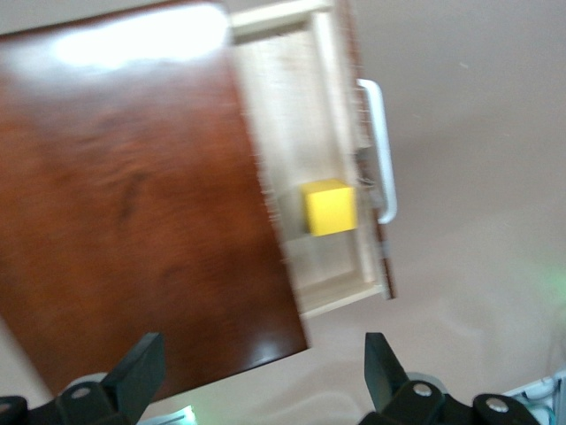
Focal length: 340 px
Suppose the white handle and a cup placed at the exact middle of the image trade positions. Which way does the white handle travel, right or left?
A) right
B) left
B) left
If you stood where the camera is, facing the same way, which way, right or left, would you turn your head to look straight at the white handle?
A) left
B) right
B) right
